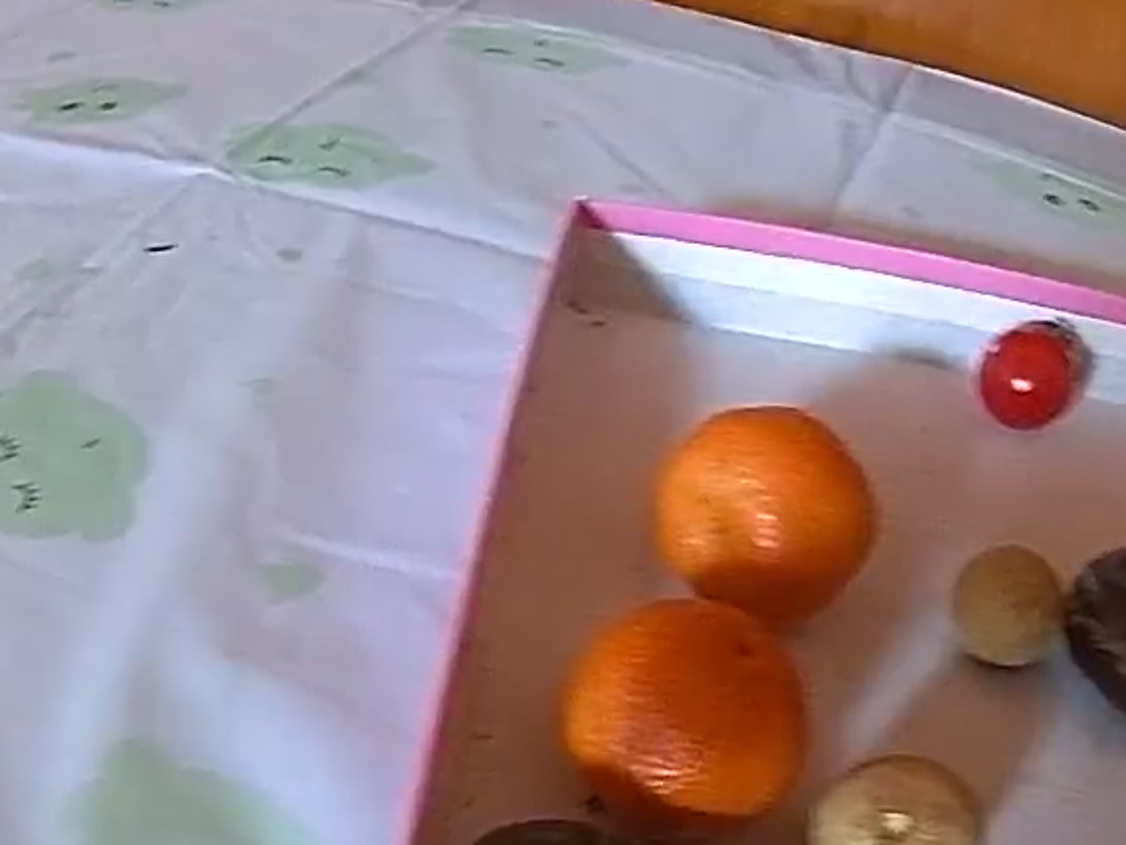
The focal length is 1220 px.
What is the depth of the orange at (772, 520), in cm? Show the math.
Real span ≈ 3.9 cm
Edge pixels: (689, 437), (840, 588)
Span in pixels = sqrt((840 - 689)^2 + (588 - 437)^2) = 214 px
Depth = focal length * real span / span in pixels = 1220 * 3.9 / 214 = 22.2 cm
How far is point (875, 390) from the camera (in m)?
0.297
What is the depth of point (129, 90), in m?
0.402
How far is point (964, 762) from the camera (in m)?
0.219
